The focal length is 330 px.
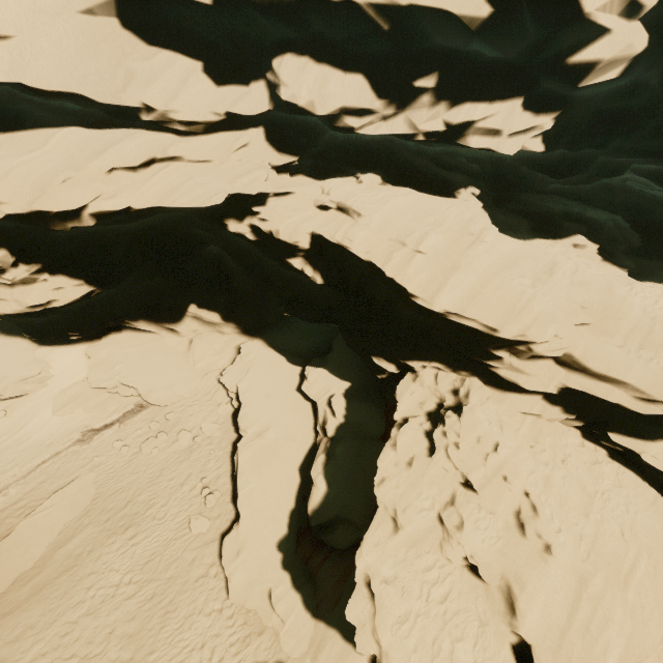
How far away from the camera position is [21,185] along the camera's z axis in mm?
9305

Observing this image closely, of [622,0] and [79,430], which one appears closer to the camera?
[622,0]

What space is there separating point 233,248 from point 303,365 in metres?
8.01

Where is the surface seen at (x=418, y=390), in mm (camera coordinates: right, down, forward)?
(3423, 2316, 13117)

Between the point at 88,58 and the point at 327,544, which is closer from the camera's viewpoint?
the point at 88,58

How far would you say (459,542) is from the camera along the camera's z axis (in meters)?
8.83

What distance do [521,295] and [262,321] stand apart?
15.6 meters

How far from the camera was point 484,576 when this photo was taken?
828cm

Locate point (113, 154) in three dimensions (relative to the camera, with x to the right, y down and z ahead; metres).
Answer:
(-6.55, -5.30, 9.95)

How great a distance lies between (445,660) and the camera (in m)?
7.18

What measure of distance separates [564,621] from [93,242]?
729 inches

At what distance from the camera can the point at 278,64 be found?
980cm

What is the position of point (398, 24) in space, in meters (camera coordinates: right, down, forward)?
(1.76, -8.08, 8.72)

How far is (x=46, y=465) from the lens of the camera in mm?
16906

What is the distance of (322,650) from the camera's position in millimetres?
9898

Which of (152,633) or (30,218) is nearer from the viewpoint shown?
(30,218)

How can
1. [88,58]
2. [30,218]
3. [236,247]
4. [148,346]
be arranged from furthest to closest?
[148,346]
[236,247]
[30,218]
[88,58]

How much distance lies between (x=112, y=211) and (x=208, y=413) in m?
11.6

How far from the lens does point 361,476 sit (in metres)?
13.2

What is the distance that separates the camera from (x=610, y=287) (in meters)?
11.1

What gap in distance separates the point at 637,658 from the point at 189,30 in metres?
20.4

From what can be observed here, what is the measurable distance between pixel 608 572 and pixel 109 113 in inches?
754

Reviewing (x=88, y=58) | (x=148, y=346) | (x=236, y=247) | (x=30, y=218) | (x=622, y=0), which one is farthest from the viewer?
(x=148, y=346)
